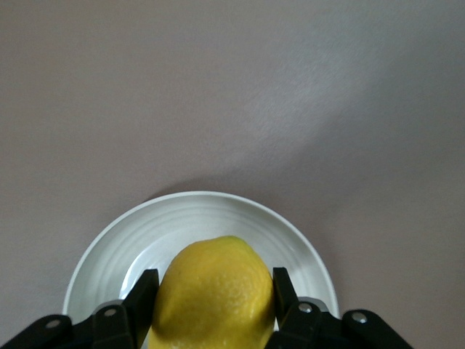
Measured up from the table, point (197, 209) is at 1.6 cm.
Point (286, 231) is 2.2 cm above the table.
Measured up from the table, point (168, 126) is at 0.0 cm.
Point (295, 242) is 2.1 cm above the table.
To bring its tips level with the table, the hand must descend 6.0 cm.
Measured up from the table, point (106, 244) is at 1.9 cm.
